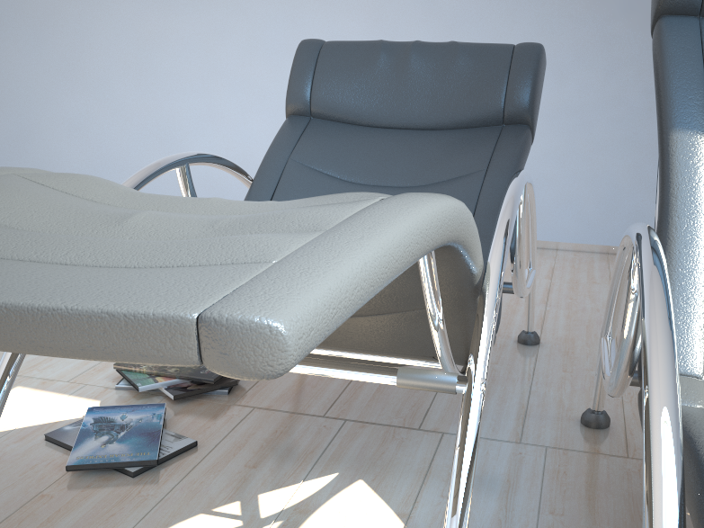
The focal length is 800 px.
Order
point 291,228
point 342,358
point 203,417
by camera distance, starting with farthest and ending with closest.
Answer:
point 203,417
point 342,358
point 291,228

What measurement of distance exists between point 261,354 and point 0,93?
4.79 metres

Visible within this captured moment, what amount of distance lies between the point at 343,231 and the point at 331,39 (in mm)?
3572

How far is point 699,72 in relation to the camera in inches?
56.5

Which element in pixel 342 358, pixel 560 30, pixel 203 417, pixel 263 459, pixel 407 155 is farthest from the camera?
pixel 560 30

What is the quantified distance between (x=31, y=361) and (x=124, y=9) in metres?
2.67

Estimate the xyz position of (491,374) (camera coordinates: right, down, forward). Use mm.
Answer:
(413, 328, 2346)

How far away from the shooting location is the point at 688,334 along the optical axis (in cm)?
123

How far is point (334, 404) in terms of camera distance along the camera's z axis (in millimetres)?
2119

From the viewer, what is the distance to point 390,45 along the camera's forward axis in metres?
2.35

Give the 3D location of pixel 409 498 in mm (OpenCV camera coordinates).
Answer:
(120, 489, 1652)

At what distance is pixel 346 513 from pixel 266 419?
1.59 ft

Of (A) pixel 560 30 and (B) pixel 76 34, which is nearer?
(A) pixel 560 30

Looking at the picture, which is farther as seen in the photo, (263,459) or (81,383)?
(81,383)

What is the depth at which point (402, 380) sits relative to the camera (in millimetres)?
1170

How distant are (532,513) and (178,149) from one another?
11.3 feet

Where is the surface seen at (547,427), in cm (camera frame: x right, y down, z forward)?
(49, 41, 199)

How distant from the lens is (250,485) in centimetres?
170

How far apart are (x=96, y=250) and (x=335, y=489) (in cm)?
105

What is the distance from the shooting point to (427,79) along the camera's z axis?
2.27 meters

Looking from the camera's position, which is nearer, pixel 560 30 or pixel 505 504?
pixel 505 504

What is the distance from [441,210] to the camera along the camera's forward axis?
0.94m

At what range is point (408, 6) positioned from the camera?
4011mm
